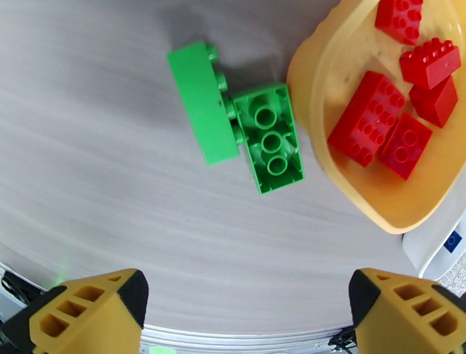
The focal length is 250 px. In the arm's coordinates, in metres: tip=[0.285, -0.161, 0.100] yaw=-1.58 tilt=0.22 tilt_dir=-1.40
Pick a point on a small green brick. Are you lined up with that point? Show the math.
Small green brick: pixel (265, 118)
Going straight down, the gripper lands at: (215, 184)
Error right in the image: about 0.029 m
Error up in the image: about 0.049 m
Image right, in the arm's axes = (cos(yaw), sin(yaw)) = (cos(-1.58), sin(-1.58)) = (-0.009, -1.000)
Image up, in the arm's axes = (-sin(yaw), cos(yaw)) = (1.000, -0.009)
Move = error right * image right + error up * image up = 0.029 * (-0.009, -1.000) + 0.049 * (1.000, -0.009) = (0.049, -0.029) m
New position = tip + move = (0.285, -0.161) + (0.049, -0.029) = (0.334, -0.190) m
Length of the move = sqrt(0.049^2 + (-0.029)^2) = 0.057 m
Lined up (within 0.02 m)? 0.057 >= 0.02, so no
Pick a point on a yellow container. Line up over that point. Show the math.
Yellow container: pixel (329, 65)
Going straight down, the gripper lands at: (215, 184)
Error right in the image: about 0.038 m
Error up in the image: about 0.083 m
Image right, in the arm's axes = (cos(yaw), sin(yaw)) = (cos(-1.58), sin(-1.58)) = (-0.009, -1.000)
Image up, in the arm's axes = (-sin(yaw), cos(yaw)) = (1.000, -0.009)
Move = error right * image right + error up * image up = 0.038 * (-0.009, -1.000) + 0.083 * (1.000, -0.009) = (0.083, -0.039) m
New position = tip + move = (0.285, -0.161) + (0.083, -0.039) = (0.368, -0.200) m
Length of the move = sqrt(0.083^2 + (-0.039)^2) = 0.092 m
Lined up before moving (within 0.02 m)? 0.092 >= 0.02, so no
